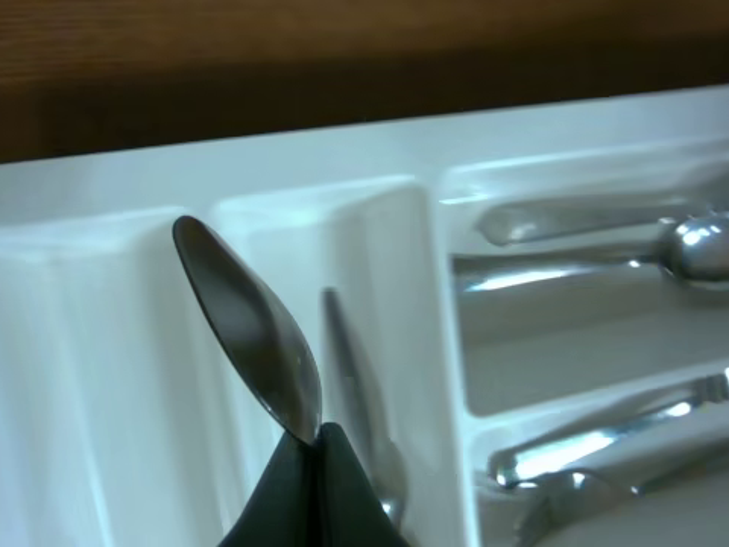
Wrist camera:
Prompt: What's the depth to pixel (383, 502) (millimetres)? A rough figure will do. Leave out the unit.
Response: 244

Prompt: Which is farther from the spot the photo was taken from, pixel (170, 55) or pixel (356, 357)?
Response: pixel (356, 357)

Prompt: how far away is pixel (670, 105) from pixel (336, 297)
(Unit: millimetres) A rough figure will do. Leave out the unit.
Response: 161

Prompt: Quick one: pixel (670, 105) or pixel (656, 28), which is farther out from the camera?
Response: pixel (656, 28)

